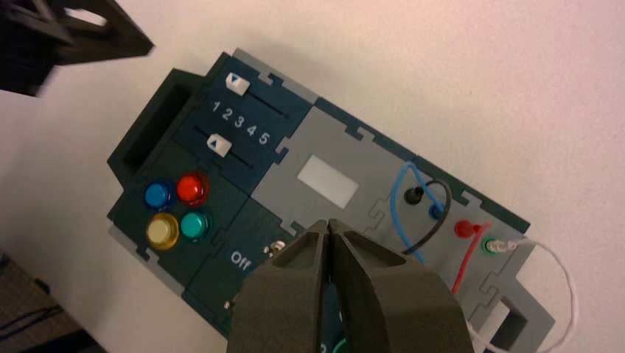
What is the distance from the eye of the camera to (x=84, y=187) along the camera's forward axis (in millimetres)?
408

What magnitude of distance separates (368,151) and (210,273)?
17.1cm

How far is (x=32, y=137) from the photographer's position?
0.437 metres

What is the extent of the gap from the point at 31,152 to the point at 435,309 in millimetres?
557

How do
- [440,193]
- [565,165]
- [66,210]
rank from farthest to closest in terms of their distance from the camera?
[66,210] → [565,165] → [440,193]

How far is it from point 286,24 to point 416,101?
7.42 inches

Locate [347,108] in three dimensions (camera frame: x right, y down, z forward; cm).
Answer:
(4.2, -7.7, 36.1)

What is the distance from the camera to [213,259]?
27.2cm

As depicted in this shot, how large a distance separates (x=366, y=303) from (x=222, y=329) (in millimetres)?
224

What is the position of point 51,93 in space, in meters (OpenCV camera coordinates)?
(-0.371, -0.117, 0.444)

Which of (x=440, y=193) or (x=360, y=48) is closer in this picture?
(x=440, y=193)

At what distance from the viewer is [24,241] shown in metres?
0.411

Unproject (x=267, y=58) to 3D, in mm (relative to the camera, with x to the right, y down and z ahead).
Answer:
(-54, -145, 389)

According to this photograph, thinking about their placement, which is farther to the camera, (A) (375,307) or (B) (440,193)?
(B) (440,193)

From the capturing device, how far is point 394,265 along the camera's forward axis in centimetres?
8.8

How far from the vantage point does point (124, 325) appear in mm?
367

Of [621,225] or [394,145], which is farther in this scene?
[621,225]

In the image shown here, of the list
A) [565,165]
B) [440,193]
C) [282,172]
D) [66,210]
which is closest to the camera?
[440,193]

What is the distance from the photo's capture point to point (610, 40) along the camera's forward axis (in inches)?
12.69

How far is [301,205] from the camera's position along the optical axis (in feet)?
0.873

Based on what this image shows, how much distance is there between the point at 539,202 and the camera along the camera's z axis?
310 millimetres

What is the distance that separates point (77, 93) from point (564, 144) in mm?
602

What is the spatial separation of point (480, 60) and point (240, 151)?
27.8cm
